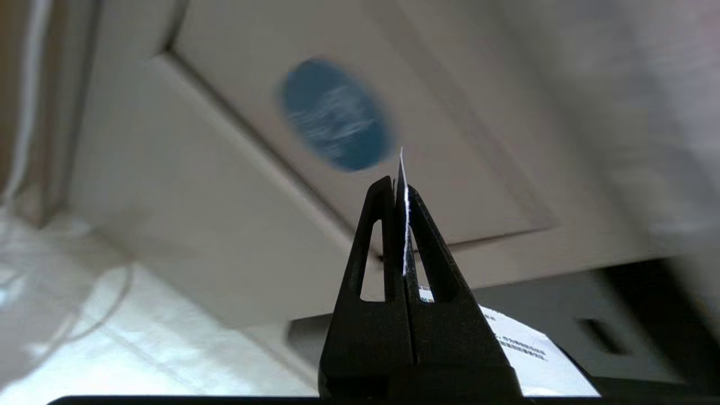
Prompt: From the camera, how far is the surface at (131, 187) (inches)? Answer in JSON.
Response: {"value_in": 19.5}

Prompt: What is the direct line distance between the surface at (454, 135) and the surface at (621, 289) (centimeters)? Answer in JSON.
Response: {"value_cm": 26.1}

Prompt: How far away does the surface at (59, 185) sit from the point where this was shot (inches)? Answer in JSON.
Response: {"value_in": 22.6}

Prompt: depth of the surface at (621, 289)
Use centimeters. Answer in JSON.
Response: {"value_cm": 36.3}

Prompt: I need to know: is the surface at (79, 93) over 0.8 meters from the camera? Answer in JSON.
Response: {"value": false}

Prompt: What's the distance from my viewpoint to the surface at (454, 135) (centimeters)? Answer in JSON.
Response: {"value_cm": 25.2}

